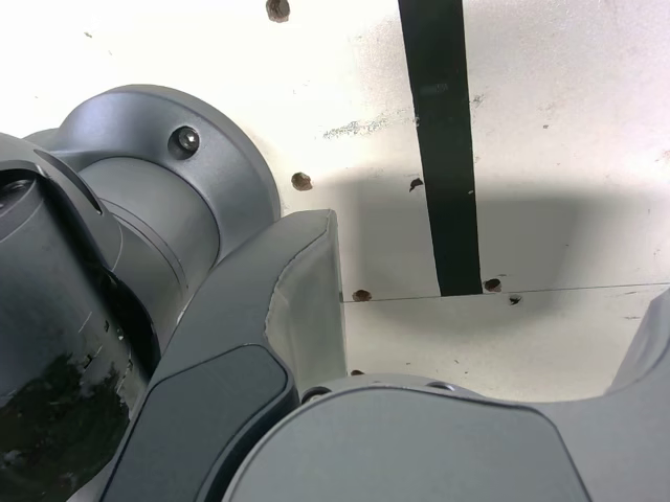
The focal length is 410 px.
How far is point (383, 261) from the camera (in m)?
0.199
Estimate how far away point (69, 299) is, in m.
0.102
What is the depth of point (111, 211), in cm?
12.7
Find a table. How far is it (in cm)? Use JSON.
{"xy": [586, 105], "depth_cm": 14.2}
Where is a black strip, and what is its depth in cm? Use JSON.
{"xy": [445, 146], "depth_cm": 16.0}
